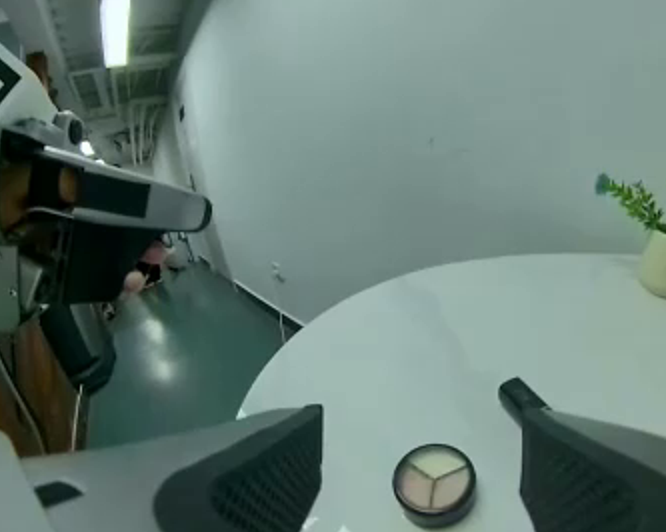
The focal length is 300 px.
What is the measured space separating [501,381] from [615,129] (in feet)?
1.517

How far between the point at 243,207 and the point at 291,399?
1865 mm

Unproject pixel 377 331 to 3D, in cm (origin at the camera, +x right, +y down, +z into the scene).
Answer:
(5.0, 7.6, 34.8)

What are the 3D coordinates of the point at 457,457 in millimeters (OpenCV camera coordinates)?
(69, 118, 155)

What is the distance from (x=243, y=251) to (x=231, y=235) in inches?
10.49

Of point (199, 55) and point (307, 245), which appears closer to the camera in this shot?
point (307, 245)

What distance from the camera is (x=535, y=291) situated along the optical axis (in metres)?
0.333

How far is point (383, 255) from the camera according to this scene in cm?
94.4

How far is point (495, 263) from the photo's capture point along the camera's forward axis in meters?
0.452

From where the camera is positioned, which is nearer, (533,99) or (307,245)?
(533,99)

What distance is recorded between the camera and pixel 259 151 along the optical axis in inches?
59.90

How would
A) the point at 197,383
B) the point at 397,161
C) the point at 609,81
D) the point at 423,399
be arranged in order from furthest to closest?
the point at 197,383
the point at 397,161
the point at 609,81
the point at 423,399

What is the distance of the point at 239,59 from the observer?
1470 millimetres

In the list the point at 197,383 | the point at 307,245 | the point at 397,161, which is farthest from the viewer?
the point at 197,383

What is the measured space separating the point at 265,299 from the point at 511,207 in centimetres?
191.4

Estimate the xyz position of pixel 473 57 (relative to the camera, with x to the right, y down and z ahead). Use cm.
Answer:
(26.2, -43.7, 49.9)

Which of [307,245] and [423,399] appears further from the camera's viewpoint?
[307,245]

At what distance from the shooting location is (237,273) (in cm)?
269.6

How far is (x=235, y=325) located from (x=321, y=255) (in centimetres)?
120.7

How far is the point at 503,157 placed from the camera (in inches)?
20.40

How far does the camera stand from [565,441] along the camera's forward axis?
52 mm

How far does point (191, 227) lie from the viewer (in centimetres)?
18.7

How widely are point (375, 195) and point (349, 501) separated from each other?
817 millimetres
